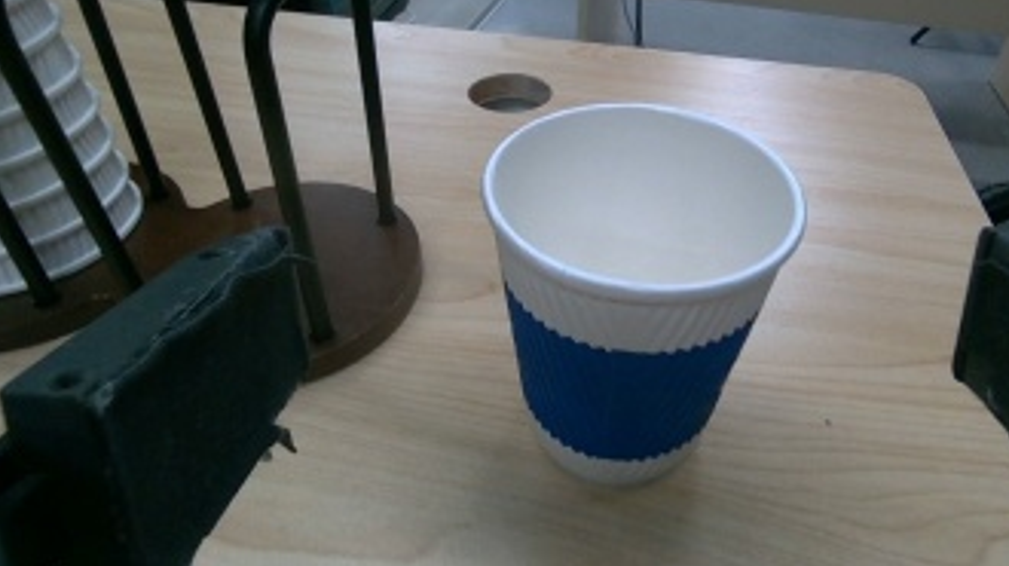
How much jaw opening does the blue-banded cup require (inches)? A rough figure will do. Approximately 3in.
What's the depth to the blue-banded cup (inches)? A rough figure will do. Roughly 5in from the viewpoint.
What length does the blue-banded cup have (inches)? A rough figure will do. My estimate is 4in.
